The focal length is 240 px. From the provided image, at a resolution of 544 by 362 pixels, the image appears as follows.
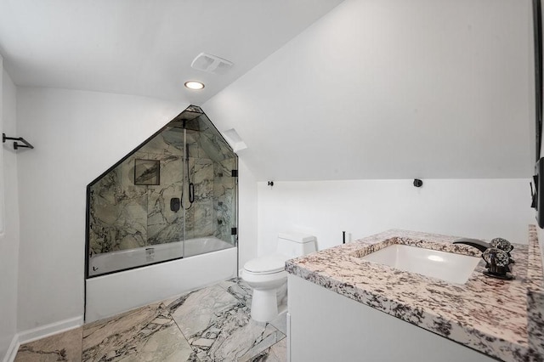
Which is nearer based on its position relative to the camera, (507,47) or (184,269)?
(507,47)

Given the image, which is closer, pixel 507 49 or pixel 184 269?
pixel 507 49

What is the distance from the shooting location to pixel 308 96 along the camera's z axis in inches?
69.7

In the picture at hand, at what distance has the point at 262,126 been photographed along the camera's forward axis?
7.72 ft

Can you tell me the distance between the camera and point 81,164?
7.16 feet

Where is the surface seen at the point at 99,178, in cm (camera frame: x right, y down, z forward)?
(-167, -3, 228)

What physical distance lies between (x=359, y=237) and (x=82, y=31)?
8.16 ft

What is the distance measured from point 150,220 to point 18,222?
4.22ft

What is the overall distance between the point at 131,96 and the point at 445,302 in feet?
9.31

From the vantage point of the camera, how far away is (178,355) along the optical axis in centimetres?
172

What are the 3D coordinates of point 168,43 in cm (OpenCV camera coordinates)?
(-66, -87, 151)

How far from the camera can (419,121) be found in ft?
4.80

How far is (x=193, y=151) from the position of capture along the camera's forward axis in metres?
3.09

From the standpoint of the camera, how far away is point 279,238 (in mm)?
2717

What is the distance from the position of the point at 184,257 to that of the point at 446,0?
299 centimetres

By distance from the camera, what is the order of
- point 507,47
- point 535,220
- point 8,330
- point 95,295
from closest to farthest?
1. point 507,47
2. point 535,220
3. point 8,330
4. point 95,295

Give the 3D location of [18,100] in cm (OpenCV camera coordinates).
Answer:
(-207, -66, 193)

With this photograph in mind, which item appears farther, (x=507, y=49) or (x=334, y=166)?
(x=334, y=166)

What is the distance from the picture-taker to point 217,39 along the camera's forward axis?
58.2 inches

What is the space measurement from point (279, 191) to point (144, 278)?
5.79 ft

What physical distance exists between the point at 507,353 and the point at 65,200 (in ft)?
9.29

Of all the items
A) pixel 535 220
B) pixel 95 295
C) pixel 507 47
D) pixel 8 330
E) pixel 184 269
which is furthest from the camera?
pixel 184 269

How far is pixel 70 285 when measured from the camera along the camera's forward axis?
210 cm
